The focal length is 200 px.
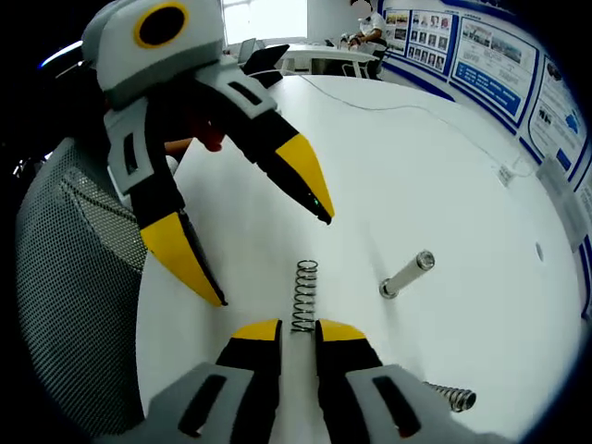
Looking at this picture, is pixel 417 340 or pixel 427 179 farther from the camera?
pixel 427 179

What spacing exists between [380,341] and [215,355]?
12.1 centimetres

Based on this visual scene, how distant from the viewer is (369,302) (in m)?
0.133

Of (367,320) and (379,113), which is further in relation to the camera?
(379,113)

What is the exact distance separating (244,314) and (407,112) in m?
0.480

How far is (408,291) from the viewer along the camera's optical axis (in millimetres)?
136

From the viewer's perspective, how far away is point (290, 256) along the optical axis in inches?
6.11

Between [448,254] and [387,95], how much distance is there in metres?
0.464

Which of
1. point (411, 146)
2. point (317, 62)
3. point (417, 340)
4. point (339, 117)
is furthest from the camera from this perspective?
point (317, 62)

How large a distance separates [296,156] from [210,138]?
0.263ft

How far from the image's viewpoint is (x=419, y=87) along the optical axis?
2011 mm

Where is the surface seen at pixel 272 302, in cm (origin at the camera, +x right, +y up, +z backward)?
(-2.0, -5.4, -13.5)

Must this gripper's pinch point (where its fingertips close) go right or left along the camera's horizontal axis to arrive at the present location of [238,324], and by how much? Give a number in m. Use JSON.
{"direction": "left", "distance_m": 0.049}

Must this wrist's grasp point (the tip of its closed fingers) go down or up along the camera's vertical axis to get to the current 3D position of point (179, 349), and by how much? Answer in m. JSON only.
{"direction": "down", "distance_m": 0.032}

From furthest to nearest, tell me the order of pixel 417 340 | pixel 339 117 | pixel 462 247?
pixel 339 117
pixel 462 247
pixel 417 340

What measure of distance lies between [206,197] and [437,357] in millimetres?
269

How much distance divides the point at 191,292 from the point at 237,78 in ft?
0.528

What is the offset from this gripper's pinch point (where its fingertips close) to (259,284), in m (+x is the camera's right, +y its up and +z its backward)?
(-0.035, 0.020, -0.017)

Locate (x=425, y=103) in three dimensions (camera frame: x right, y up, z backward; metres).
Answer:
(0.385, 0.386, -0.411)

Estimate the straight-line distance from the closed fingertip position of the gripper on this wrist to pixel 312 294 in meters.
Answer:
0.019

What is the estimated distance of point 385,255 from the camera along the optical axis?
154 millimetres

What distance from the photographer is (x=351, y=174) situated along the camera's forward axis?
208 mm

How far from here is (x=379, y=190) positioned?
0.195 m

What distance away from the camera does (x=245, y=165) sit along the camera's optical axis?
8.69 inches

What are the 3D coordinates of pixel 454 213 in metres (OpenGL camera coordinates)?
(0.184, 0.019, -0.179)

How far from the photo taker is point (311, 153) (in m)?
0.094

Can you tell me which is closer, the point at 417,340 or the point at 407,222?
the point at 417,340
